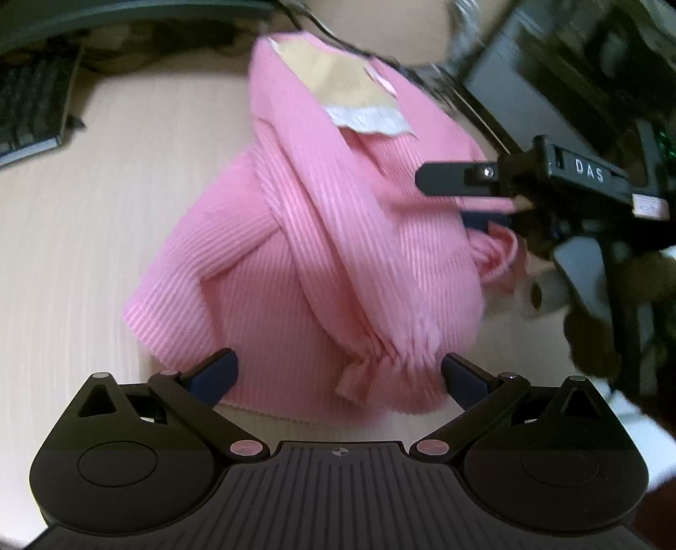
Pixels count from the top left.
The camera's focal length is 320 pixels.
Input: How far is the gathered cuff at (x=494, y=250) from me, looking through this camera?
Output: 20.2 cm.
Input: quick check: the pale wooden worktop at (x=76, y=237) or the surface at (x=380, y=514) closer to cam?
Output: The surface at (x=380, y=514).
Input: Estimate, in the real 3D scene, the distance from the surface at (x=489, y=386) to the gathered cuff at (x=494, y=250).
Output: 13.2 cm.
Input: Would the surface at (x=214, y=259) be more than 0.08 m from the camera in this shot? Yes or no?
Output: Yes.
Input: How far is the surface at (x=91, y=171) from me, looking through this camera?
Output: 16.8 cm.
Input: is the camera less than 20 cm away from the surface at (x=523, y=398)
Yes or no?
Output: Yes.
